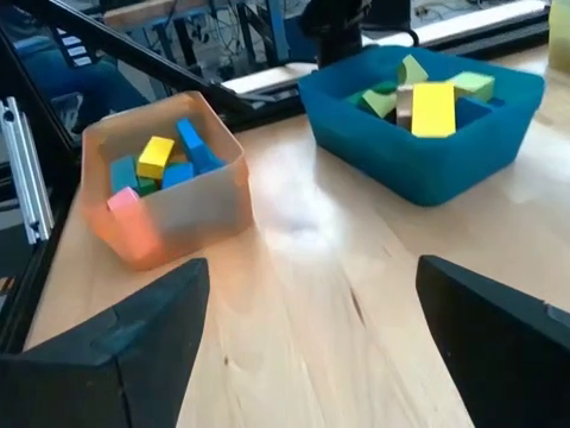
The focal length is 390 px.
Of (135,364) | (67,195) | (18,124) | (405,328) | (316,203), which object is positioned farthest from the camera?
(67,195)

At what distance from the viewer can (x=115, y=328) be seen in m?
0.065

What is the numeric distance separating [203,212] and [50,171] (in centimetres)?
25.1

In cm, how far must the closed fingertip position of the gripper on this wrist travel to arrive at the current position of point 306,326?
14.6

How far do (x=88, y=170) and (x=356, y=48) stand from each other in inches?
12.43

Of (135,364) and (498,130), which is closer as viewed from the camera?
(135,364)

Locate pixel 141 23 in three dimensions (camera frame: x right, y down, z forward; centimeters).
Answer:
(-57.2, -76.0, 151.2)

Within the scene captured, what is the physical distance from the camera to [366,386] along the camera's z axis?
0.686 feet

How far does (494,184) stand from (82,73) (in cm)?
178.4

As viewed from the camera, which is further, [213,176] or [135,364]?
[213,176]

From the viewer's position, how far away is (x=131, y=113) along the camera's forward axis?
0.412 metres

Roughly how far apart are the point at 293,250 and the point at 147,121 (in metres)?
0.237

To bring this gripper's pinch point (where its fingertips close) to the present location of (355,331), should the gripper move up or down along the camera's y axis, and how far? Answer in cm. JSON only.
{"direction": "down", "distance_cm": 5.3}

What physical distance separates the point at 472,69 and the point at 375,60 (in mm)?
110

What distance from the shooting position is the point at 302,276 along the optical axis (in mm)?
278

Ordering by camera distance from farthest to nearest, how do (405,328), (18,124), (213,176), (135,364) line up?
(18,124)
(213,176)
(405,328)
(135,364)

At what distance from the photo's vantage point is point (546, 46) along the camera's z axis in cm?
50.3

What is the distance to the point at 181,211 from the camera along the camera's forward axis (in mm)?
287

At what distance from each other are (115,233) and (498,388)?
0.261 metres

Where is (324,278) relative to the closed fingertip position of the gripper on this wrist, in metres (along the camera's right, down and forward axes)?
(0.020, 0.027, 0.163)

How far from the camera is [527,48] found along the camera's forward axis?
0.509 metres

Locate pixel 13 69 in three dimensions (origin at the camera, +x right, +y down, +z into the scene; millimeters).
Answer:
(-270, -144, 373)

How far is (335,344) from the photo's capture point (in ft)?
0.762

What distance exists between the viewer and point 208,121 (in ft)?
1.296

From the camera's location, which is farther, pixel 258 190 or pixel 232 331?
pixel 258 190

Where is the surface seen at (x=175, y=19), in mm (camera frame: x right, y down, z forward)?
(-448, -791, 1548)

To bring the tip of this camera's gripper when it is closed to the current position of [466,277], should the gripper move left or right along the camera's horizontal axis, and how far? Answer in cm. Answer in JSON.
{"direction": "right", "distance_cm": 3.4}
